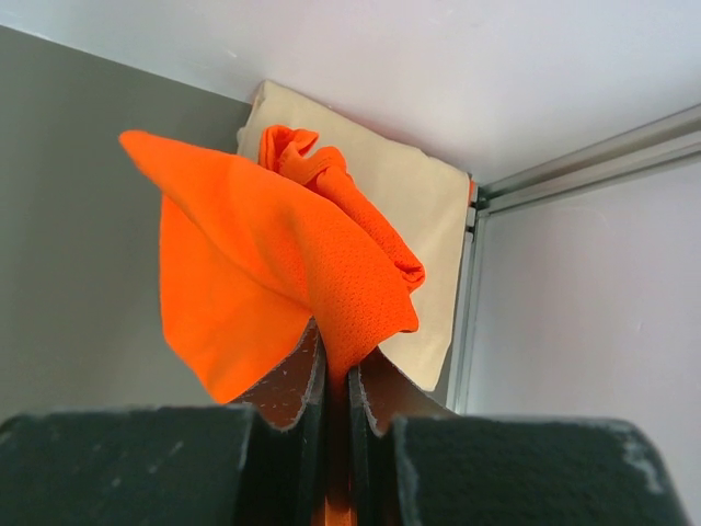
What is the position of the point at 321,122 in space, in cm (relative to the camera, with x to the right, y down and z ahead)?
(-2.4, -12.2, 36.2)

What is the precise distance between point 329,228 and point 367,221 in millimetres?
30

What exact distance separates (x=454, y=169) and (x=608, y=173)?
132 millimetres

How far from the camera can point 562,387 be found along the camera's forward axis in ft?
1.273

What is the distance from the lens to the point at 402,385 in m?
0.088

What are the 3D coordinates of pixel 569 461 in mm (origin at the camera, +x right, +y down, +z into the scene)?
(16, 15, 32)

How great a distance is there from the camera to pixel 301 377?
92mm

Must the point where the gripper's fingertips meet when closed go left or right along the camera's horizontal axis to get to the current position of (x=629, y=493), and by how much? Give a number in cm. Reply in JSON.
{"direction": "right", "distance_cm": 2.4}

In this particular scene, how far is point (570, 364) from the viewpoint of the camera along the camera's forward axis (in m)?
0.386

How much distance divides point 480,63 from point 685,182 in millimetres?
186

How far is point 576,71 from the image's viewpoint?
0.286m

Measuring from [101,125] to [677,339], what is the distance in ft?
1.535

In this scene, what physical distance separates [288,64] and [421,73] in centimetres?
10.1

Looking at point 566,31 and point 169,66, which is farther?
point 169,66

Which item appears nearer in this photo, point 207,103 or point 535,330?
point 207,103

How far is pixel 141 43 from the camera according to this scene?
32.3cm

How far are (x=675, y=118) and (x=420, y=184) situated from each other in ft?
0.650

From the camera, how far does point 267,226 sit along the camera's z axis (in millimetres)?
151

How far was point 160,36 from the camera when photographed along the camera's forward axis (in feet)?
1.025

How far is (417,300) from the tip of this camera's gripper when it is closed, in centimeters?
24.3

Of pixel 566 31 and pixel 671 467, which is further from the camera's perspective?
pixel 671 467

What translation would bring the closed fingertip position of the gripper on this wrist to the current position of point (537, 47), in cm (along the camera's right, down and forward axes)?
(12.2, -15.9, 12.0)

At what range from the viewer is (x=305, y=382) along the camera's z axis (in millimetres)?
89

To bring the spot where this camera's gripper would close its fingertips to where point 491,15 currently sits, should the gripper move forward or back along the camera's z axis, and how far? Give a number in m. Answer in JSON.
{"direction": "forward", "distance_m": 0.100}

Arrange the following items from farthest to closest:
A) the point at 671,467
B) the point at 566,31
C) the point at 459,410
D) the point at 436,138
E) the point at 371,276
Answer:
the point at 459,410
the point at 436,138
the point at 671,467
the point at 566,31
the point at 371,276

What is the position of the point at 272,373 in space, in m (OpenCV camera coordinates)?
(-0.017, 0.023, 0.094)

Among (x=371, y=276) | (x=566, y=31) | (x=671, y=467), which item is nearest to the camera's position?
(x=371, y=276)
